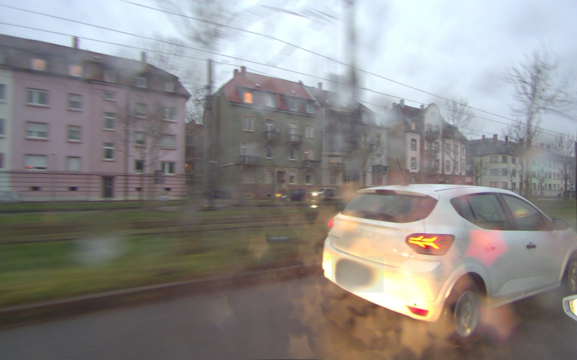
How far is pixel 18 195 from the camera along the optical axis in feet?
92.0

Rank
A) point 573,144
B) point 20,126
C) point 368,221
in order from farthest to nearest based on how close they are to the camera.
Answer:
point 573,144 > point 20,126 > point 368,221

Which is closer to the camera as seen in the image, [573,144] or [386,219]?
[386,219]

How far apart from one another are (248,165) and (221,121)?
7.65 metres

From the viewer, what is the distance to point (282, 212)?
1358cm

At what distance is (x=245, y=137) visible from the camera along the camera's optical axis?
130 ft

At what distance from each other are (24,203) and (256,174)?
23836 millimetres

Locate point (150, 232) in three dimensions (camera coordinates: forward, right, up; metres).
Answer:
(7.43, -3.52, -1.23)

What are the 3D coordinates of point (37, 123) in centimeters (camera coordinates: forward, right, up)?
(2888, -2475, 554)

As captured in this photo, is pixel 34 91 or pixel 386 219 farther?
pixel 34 91

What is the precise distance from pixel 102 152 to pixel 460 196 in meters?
35.8

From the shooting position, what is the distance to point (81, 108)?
3062cm

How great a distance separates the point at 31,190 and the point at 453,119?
40.7 metres

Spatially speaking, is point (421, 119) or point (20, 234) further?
point (421, 119)

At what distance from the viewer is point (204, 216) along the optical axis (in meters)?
12.0

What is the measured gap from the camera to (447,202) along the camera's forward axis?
296 centimetres

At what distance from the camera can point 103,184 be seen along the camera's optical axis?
31.7m

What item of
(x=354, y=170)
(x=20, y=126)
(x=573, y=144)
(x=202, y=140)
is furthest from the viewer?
(x=573, y=144)

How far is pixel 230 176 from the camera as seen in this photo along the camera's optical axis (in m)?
38.9

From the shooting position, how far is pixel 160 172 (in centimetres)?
3433

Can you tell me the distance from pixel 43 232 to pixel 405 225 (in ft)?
28.8

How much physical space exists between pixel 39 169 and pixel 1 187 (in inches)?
123

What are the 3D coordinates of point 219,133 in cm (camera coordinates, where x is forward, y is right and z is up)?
(4287, -1028, 686)
